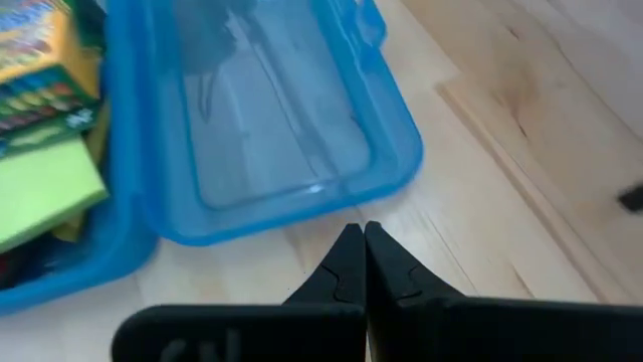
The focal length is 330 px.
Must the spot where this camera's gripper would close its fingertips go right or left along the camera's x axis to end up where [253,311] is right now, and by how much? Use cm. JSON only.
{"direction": "left", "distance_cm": 1.8}

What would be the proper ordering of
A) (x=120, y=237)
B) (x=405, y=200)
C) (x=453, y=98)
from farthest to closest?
(x=453, y=98) > (x=405, y=200) > (x=120, y=237)

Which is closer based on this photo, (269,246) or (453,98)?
(269,246)

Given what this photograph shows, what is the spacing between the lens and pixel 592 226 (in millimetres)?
155

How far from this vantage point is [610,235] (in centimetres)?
15.3

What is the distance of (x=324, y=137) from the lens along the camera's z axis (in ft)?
0.630

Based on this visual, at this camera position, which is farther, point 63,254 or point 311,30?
point 311,30

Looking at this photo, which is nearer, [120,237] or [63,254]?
[120,237]

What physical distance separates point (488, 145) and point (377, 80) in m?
0.073

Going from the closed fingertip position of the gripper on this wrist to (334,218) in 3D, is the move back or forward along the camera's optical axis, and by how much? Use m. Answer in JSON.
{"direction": "forward", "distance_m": 0.063}

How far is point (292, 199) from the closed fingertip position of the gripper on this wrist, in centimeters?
7.4

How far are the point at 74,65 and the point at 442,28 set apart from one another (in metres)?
0.224

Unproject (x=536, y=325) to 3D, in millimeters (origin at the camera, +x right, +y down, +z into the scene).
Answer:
(22, 15, 34)

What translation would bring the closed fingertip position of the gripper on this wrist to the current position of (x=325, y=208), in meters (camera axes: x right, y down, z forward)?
(-0.010, -0.005, 0.059)

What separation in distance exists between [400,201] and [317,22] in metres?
0.143

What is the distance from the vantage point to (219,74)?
0.724 ft

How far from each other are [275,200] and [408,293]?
0.125m

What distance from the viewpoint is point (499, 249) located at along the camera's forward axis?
0.512 feet

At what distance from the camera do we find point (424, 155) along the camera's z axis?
18.0cm

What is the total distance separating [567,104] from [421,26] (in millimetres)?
100

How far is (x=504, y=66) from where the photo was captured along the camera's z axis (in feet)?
0.645

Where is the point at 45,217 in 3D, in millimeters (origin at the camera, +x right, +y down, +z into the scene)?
(-134, 17, 154)

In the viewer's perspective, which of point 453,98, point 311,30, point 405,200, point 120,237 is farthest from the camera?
point 311,30

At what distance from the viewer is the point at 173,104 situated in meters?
0.205

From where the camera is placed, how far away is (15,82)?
0.166 m

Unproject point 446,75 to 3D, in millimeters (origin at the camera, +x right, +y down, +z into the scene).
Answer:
(75, -66, 199)
